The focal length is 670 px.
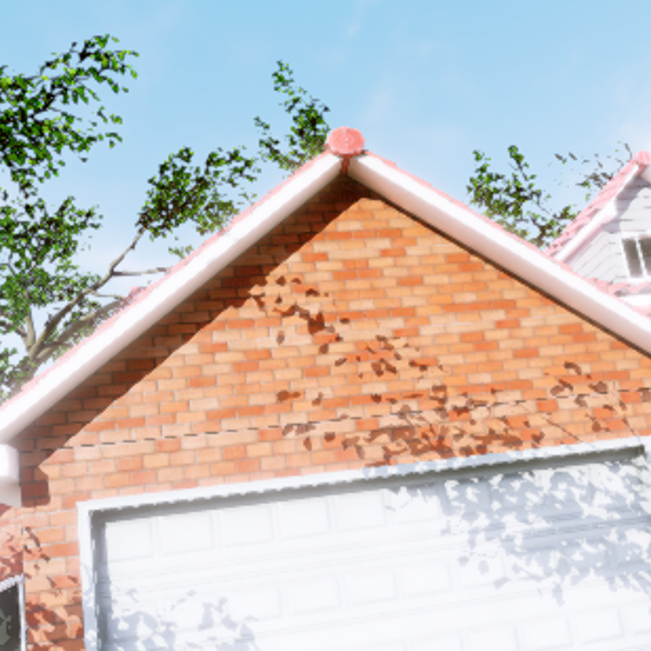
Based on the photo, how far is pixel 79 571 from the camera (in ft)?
16.9

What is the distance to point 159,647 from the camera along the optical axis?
5.11 metres

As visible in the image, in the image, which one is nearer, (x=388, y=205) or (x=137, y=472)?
(x=137, y=472)

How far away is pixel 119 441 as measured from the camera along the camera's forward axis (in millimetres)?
5571

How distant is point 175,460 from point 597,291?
13.5ft

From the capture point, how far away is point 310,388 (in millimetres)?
5947

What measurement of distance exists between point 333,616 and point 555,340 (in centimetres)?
329

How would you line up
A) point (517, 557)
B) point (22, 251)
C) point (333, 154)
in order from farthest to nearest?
point (22, 251) → point (333, 154) → point (517, 557)

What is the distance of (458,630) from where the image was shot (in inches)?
214

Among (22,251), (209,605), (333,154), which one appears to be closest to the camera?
(209,605)

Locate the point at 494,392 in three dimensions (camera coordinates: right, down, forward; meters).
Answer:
(1.56, 0.64, 6.16)

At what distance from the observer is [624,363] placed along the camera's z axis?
21.1ft

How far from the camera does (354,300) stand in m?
6.31

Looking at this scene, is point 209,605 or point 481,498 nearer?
point 209,605

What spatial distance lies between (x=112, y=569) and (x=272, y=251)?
10.2 feet

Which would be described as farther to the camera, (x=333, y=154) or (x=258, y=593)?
(x=333, y=154)

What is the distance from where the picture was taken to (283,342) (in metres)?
6.07

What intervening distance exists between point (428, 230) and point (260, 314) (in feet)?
6.08

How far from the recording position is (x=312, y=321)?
6.18 m

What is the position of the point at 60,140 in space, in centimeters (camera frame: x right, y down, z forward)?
(-444, -301, 1204)

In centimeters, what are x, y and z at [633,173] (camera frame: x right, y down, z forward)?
(634, -303, 1436)

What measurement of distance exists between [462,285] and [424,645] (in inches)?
130

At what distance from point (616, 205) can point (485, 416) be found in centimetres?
1010
